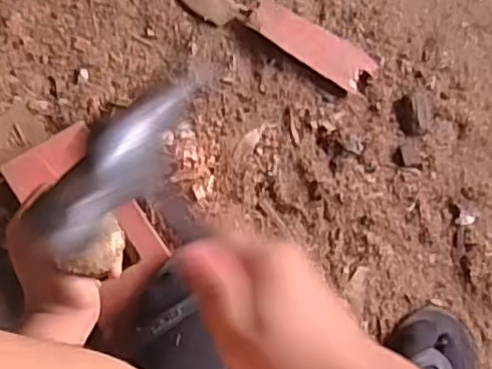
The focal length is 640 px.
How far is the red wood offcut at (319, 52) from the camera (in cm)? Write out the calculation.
Endpoints: (257, 3), (371, 74)
True size ≈ 15.6 cm
Size in pixels = √((371 - 257)² + (74 - 3)²) = 134 px
Distance from the camera = focal length · true size / size in pixels = 640 · 15.6 / 134 = 74.5 cm
